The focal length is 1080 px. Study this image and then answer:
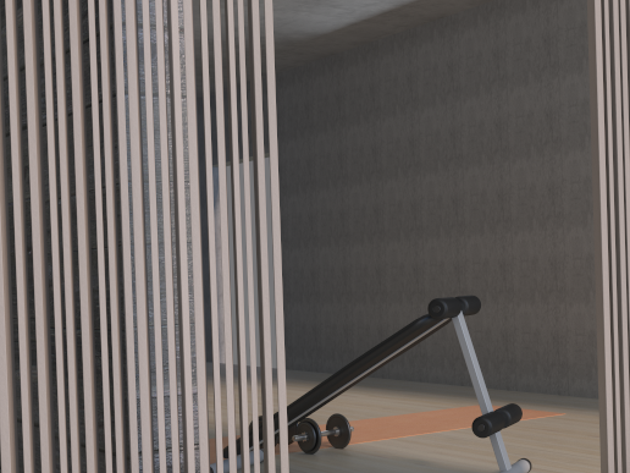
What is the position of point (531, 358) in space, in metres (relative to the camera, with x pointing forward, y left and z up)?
(7.41, -1.50, -0.84)

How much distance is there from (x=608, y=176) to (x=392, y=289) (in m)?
6.08

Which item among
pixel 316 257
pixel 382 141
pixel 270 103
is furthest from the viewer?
pixel 316 257

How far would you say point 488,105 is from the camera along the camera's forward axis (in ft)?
25.5

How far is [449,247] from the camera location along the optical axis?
815 cm

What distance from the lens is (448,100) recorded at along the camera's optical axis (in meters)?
8.16

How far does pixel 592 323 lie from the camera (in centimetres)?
694

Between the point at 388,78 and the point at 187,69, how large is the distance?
6.83m

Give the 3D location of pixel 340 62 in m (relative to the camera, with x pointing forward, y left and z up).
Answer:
(9.37, -0.22, 1.48)

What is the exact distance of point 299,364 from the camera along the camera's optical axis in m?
9.95

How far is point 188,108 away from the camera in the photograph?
2075 millimetres

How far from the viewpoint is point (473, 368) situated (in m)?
4.24

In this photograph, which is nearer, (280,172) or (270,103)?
(270,103)

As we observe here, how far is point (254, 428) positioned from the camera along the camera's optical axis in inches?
83.1

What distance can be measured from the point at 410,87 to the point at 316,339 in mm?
2499

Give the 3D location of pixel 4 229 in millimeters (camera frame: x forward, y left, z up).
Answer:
(1886, 533, 11)

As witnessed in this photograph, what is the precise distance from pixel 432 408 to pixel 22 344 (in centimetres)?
509

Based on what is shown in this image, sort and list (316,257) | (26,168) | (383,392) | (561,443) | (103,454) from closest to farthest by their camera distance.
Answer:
(103,454) → (26,168) → (561,443) → (383,392) → (316,257)

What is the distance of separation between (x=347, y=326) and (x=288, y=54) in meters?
2.39

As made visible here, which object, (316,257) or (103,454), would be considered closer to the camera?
(103,454)

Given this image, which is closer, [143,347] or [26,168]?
[143,347]

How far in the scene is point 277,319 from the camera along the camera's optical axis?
7.07 feet

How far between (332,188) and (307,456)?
463 cm
